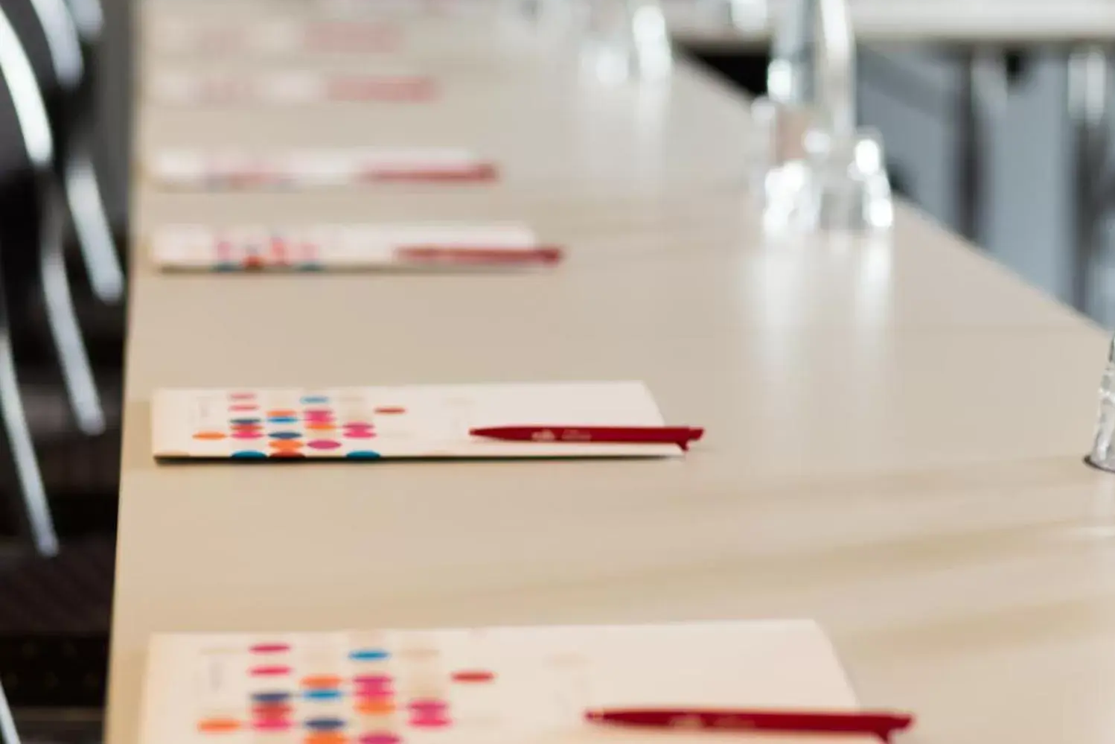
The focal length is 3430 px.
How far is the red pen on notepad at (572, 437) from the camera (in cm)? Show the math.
Endpoints: (473, 428), (700, 438)
True size ≈ 13.6 cm
Apparent size = √((700 - 473)² + (438 - 428)²) = 227 px
Distance from the camera = focal length · true size / apparent size = 3430 · 13.6 / 227 = 205.5 cm
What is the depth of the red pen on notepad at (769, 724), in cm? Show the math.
Endpoints: (592, 710), (908, 729)
True size ≈ 12.6 cm
Apparent size = √((908 - 592)² + (729 - 710)²) = 317 px
Distance from the camera = focal length · true size / apparent size = 3430 · 12.6 / 317 = 136.3 cm
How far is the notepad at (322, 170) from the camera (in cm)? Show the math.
Endpoints: (145, 167), (498, 167)
True size ≈ 37.9 cm
Apparent size = 498 - 145 = 353 px
Distance from the camera = focal length · true size / apparent size = 3430 · 37.9 / 353 = 368.3 cm
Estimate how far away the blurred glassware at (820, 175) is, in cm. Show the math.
Endpoints: (762, 183), (890, 183)
True size ≈ 12.0 cm
Apparent size = 890 - 762 = 128 px
Distance from the camera = focal length · true size / apparent size = 3430 · 12.0 / 128 = 321.6 cm
